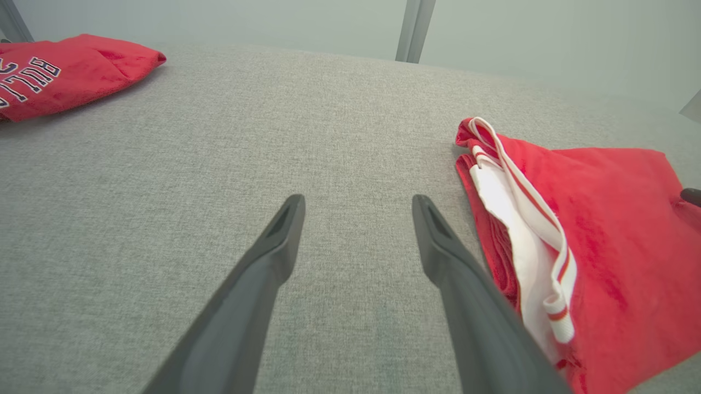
Q1. If I'm looking through this camera, how far away is the surface at 299,105?
1: 27 centimetres 2: 38 centimetres 3: 54 centimetres 4: 19 centimetres
A1. 1: 27 centimetres

Q2. If I'm looking through this camera, how far away is the surface at 395,332?
1: 4 centimetres 2: 14 centimetres 3: 6 centimetres 4: 9 centimetres
A2. 2: 14 centimetres

Q3. If I'm looking through this camera, how far away is the surface at 178,216?
1: 36 centimetres 2: 17 centimetres
A3. 2: 17 centimetres

Q4. If I'm looking through this camera, how far away is the surface at 281,76?
1: 31 centimetres 2: 65 centimetres
A4. 1: 31 centimetres

Q5. If I'm looking through this camera, how far away is the surface at 558,251?
1: 15 centimetres 2: 9 centimetres
A5. 1: 15 centimetres

Q6. If I'm looking through this camera, how far away is the surface at 431,129?
1: 13 centimetres 2: 3 centimetres 3: 7 centimetres 4: 26 centimetres
A6. 4: 26 centimetres

Q7. camera to the surface at 403,32 distance pls
1: 40 centimetres 2: 69 centimetres 3: 24 centimetres 4: 14 centimetres
A7. 2: 69 centimetres

Q8. how far the surface at 558,251 from the surface at 281,76
1: 31 centimetres 2: 16 centimetres 3: 8 centimetres
A8. 1: 31 centimetres

